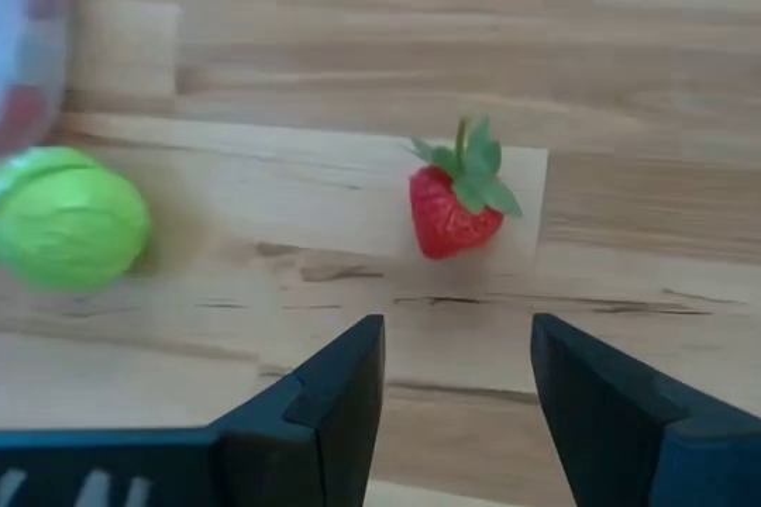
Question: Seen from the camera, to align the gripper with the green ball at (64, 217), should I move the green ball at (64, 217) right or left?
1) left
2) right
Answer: 2

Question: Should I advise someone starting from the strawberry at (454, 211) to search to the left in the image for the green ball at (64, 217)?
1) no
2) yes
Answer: 2

